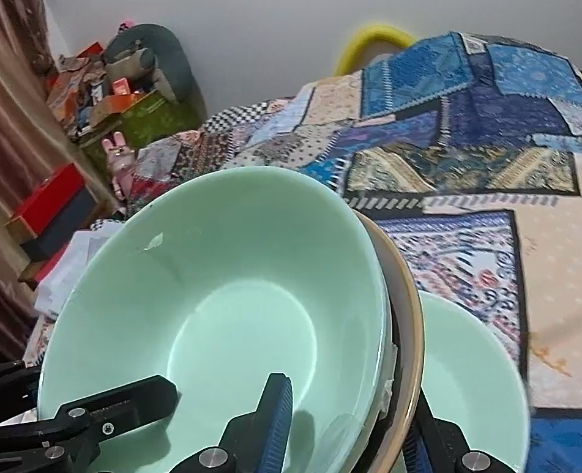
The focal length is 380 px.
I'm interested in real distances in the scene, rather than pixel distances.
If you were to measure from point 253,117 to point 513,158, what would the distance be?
86.3 centimetres

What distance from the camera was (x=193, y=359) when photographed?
0.521 feet

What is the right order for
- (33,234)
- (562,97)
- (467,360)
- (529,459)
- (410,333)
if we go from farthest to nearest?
1. (33,234)
2. (562,97)
3. (467,360)
4. (529,459)
5. (410,333)

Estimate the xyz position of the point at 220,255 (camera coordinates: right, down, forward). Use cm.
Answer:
(-3.2, 0.8, 16.9)

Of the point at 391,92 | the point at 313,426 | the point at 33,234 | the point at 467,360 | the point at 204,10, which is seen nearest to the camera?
the point at 313,426

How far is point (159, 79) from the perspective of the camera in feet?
5.335

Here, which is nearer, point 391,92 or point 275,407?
point 275,407

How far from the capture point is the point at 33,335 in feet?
2.748

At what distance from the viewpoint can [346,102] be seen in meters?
0.822

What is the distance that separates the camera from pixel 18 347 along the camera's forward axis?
4.582 ft

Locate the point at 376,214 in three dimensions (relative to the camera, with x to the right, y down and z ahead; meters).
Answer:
(0.081, -0.022, 0.361)

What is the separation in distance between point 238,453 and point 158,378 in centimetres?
8.0

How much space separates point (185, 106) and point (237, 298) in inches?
71.38

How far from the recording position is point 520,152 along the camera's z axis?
33.2cm

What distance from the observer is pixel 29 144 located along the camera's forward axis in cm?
147.8

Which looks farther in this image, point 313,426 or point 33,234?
point 33,234

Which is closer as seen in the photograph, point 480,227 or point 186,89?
point 480,227

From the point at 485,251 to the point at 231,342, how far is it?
213 millimetres

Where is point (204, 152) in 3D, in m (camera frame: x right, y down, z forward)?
(-0.268, -0.262, 1.127)

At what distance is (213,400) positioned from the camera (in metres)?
0.143

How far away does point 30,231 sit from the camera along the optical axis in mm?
943

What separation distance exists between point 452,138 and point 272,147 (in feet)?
1.122

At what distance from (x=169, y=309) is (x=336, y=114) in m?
0.721
